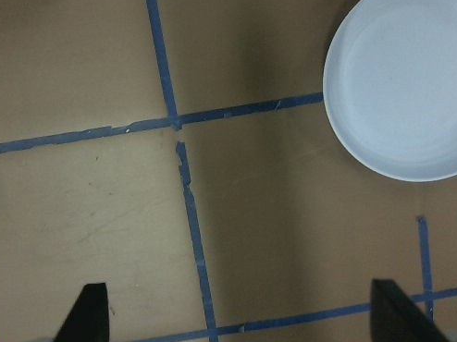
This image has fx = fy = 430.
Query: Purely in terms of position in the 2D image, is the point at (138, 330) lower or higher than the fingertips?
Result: lower
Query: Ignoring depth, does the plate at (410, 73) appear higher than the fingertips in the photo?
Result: yes
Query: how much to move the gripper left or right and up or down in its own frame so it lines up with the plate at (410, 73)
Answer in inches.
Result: right by 7.6 inches, then up by 3.6 inches
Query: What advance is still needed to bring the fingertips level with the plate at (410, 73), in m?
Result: roughly 0.281 meters
